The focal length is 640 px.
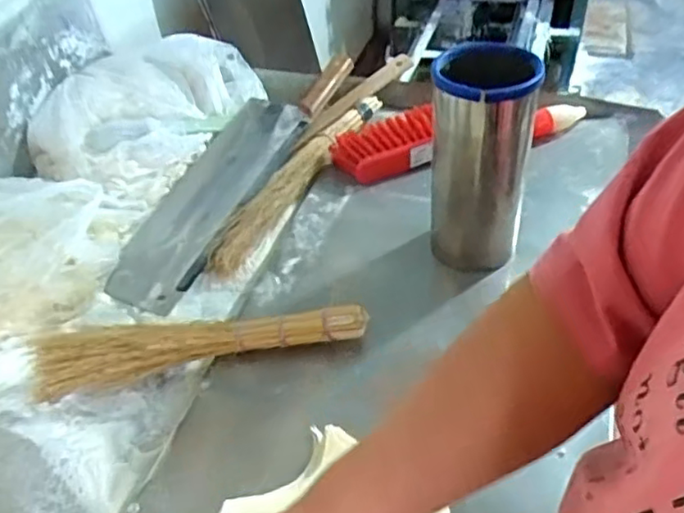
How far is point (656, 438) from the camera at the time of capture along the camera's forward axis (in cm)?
24.3

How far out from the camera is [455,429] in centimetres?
34.0

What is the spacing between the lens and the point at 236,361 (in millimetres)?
583

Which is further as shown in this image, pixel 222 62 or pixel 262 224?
pixel 222 62

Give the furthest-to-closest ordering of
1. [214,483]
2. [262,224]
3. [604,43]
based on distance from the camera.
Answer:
[604,43], [262,224], [214,483]

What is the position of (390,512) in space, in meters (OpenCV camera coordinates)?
(0.026, 0.136, 0.341)

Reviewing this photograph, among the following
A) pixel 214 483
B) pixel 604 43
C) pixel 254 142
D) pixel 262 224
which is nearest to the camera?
pixel 214 483

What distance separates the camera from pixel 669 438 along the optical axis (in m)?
0.23

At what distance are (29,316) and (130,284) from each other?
0.10 meters

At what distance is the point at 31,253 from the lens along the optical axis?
0.65m

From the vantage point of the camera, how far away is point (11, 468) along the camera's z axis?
0.55 metres

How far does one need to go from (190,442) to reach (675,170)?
0.41 meters

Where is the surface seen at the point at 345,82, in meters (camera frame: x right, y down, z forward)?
(0.004, -0.235, 0.862)

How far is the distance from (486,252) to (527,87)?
18.5cm

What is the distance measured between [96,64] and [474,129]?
59.6 centimetres

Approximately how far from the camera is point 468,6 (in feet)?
6.92

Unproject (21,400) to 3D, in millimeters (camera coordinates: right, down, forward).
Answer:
(-305, 137, 601)

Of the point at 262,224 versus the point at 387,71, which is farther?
the point at 387,71

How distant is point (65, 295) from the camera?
65.8 cm

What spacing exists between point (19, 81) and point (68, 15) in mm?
130

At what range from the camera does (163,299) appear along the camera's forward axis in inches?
26.60

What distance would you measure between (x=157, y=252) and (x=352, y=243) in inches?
8.61

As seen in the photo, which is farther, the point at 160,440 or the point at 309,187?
the point at 309,187
